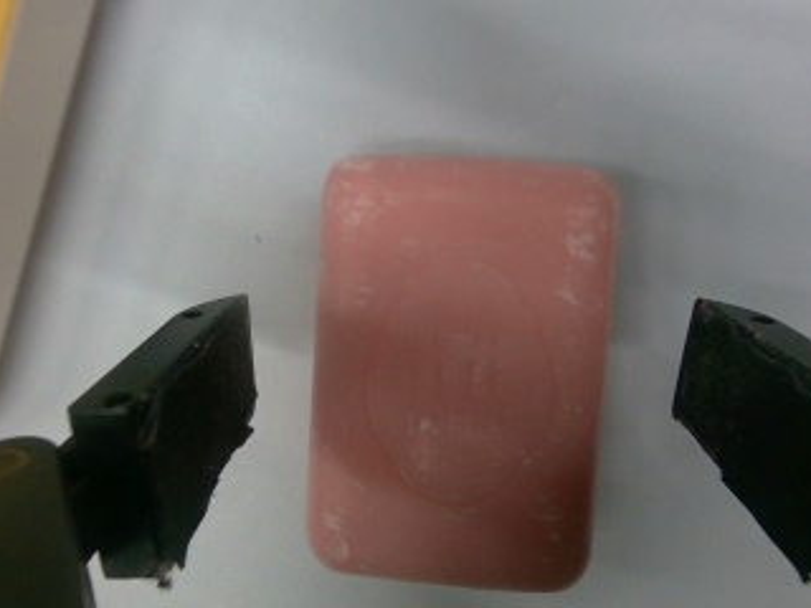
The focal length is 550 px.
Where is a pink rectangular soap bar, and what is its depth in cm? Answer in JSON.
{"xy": [462, 368], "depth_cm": 9.7}
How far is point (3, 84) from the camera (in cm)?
9.5
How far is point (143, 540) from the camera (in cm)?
6.5
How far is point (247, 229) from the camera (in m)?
0.126
